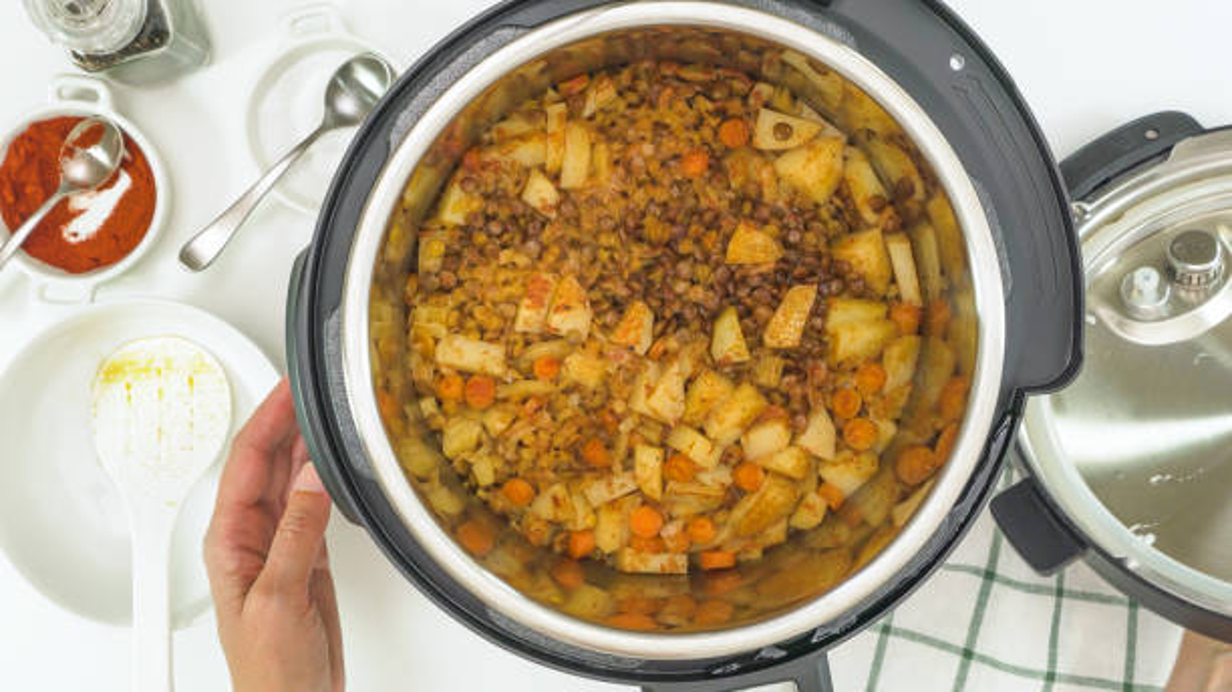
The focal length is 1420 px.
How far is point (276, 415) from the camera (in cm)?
61.1
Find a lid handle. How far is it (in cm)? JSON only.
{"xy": [1126, 149], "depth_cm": 59.5}
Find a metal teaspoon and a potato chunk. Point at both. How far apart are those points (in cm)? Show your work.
Metal teaspoon: at (337, 113), depth: about 62.6 cm
Potato chunk: at (866, 190), depth: about 57.1 cm
Offset in the image plane: about 22.7 cm
Depth offset = 62.6 - 57.1 = 5.5 cm
Total distance = sqrt(offset in the image plane^2 + depth offset^2) = sqrt(22.7^2 + 5.5^2) = 23.4 cm
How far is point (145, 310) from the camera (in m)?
0.632
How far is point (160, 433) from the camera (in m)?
0.641
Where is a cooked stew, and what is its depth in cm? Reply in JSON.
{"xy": [685, 330], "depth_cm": 57.6}
